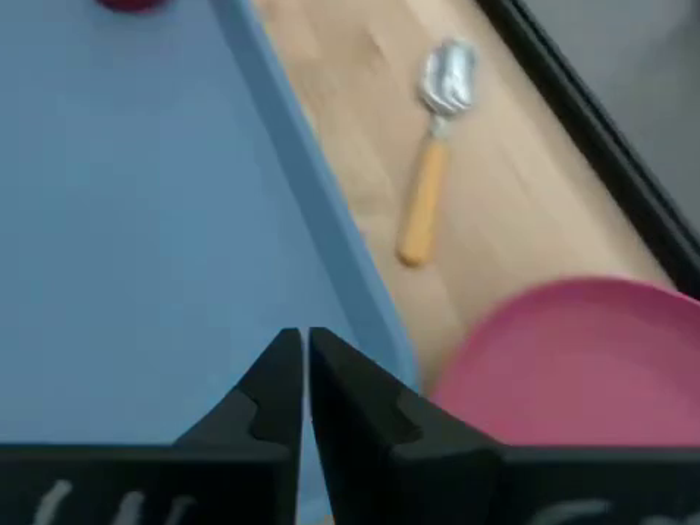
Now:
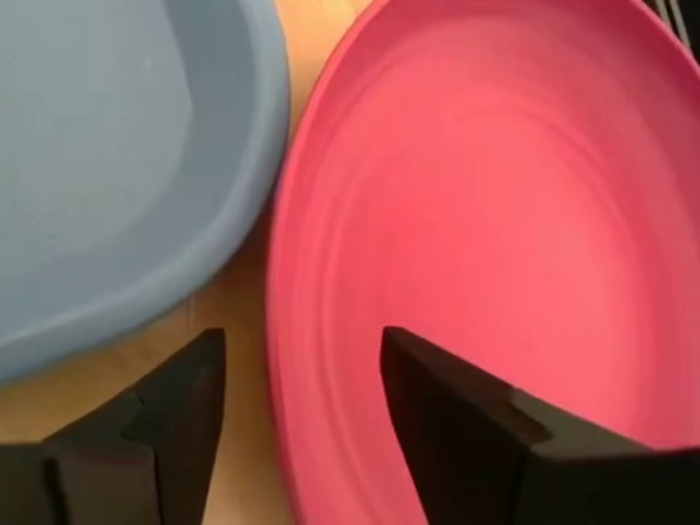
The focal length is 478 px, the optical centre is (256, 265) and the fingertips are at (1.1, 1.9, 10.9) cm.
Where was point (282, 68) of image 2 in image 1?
[413, 355]
